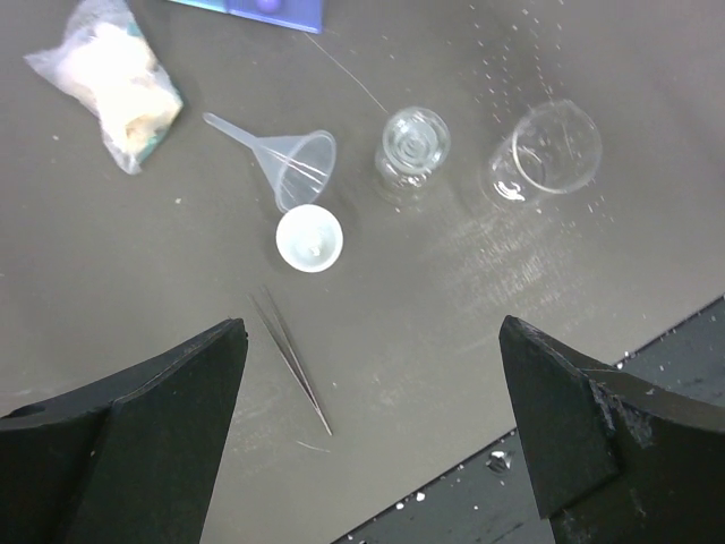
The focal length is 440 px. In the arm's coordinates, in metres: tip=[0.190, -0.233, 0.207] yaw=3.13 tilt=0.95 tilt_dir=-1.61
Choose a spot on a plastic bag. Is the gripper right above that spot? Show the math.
Plastic bag: pixel (104, 65)
Going straight down, the gripper lands at: (362, 317)
Error right in the picture ≈ -0.182 m
Error up in the picture ≈ 0.176 m
Picture right, in the arm's axes = (cos(yaw), sin(yaw)) = (cos(3.13), sin(3.13)) = (-1.000, 0.012)
Picture up, in the arm's axes = (-sin(yaw), cos(yaw)) = (-0.012, -1.000)
Move = error right × picture right + error up × picture up = -0.182 × (-1.000, 0.012) + 0.176 × (-0.012, -1.000) = (0.180, -0.178) m
New position = tip + move = (0.190, -0.233) + (0.180, -0.178) = (0.370, -0.411) m
Length of the move = √(0.180² + (-0.178)²) = 0.253 m
Lined up (within 0.02 m)? 0.253 ≥ 0.02, so no
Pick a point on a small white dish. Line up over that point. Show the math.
Small white dish: pixel (308, 231)
Going straight down, the gripper lands at: (362, 317)
Error right in the picture ≈ -0.039 m
Error up in the picture ≈ 0.061 m
Picture right, in the arm's axes = (cos(yaw), sin(yaw)) = (cos(3.13), sin(3.13)) = (-1.000, 0.012)
Picture up, in the arm's axes = (-sin(yaw), cos(yaw)) = (-0.012, -1.000)
Move = error right × picture right + error up × picture up = -0.039 × (-1.000, 0.012) + 0.061 × (-0.012, -1.000) = (0.038, -0.061) m
New position = tip + move = (0.190, -0.233) + (0.038, -0.061) = (0.228, -0.294) m
Length of the move = √(0.038² + (-0.061)²) = 0.072 m
Already lined up (within 0.02 m)? 0.072 ≥ 0.02, so no
